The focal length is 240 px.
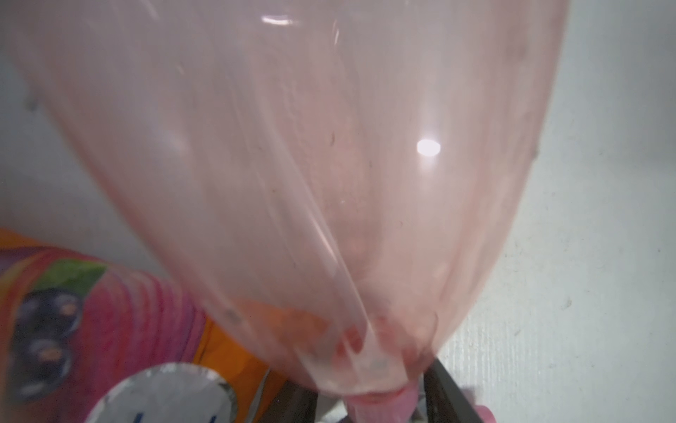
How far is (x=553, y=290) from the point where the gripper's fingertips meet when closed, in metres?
0.126

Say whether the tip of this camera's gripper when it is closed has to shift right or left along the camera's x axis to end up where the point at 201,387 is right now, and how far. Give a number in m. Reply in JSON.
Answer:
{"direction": "left", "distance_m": 0.047}

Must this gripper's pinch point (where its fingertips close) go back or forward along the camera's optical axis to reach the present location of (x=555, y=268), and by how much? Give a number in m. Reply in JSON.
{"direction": "forward", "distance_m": 0.044}

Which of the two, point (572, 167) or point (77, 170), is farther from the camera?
point (572, 167)

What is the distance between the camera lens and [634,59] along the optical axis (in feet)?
0.507

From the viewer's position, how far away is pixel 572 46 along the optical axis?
0.459 ft

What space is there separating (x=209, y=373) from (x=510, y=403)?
154 mm

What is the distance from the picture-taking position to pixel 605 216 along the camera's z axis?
5.87 inches

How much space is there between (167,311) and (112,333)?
0.012 meters

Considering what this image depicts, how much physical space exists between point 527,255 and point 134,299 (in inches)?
6.88

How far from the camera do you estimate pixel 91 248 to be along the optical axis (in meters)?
0.081

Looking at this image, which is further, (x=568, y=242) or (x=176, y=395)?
(x=568, y=242)

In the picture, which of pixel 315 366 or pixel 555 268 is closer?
pixel 315 366

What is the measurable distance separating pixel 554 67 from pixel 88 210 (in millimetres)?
231

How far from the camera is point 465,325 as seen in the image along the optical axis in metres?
0.125

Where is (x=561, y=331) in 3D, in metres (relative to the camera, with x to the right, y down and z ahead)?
(0.124, 0.060, 0.142)

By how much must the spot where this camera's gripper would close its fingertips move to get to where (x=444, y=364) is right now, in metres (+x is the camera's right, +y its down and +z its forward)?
(0.046, 0.016, 0.026)

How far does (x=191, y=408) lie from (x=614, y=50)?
0.275 m

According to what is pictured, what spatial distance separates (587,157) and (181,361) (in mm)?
221

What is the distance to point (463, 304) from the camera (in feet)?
0.419

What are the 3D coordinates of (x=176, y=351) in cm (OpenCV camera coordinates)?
(-5.3, 3.5, 7.0)

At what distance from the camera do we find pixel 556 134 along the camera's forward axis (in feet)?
0.451

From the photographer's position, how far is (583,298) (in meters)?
0.146

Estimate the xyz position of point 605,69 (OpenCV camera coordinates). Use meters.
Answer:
(0.157, -0.091, 0.148)

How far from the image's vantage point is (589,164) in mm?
145
